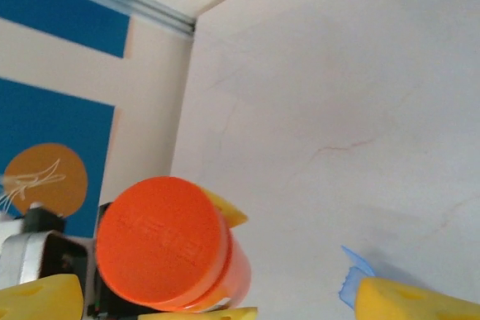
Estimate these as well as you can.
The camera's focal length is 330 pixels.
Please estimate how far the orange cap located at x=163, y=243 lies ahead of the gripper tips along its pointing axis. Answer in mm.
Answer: 28 millimetres along the approach axis.
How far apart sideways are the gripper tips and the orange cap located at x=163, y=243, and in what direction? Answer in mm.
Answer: My estimate is 21 millimetres to the left.
